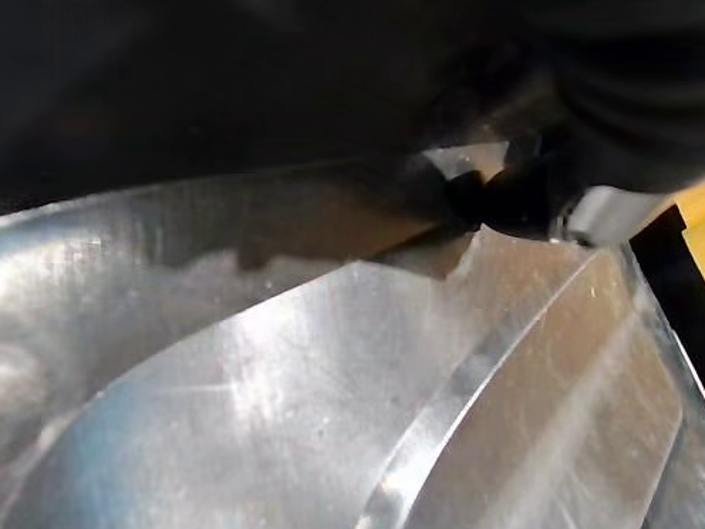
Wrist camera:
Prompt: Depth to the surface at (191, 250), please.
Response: 77 millimetres

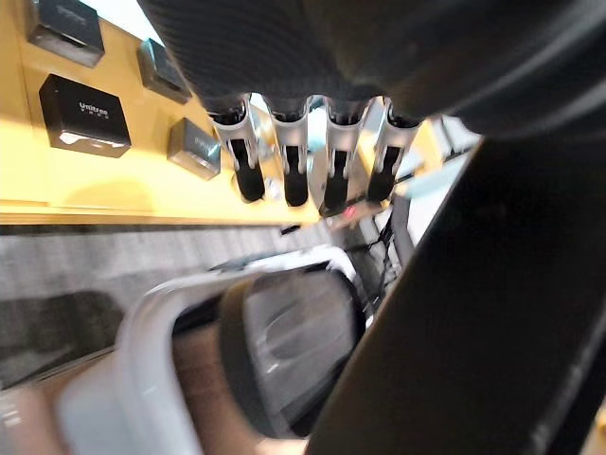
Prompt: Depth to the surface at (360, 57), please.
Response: 62 millimetres

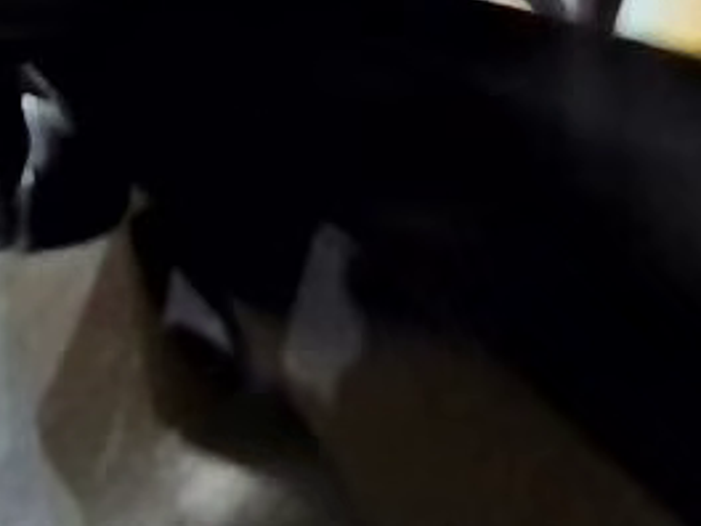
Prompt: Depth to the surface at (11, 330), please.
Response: 113 millimetres

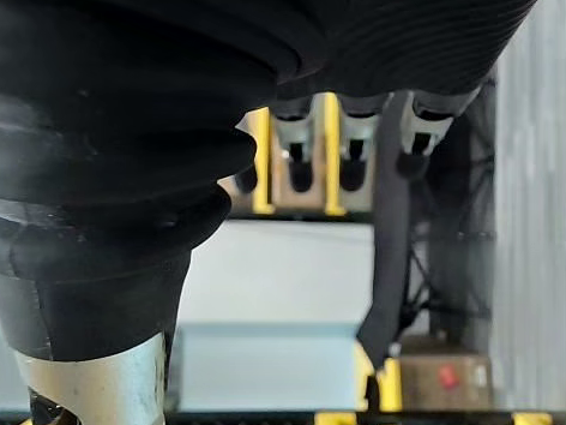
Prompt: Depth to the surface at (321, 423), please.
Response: 855 millimetres

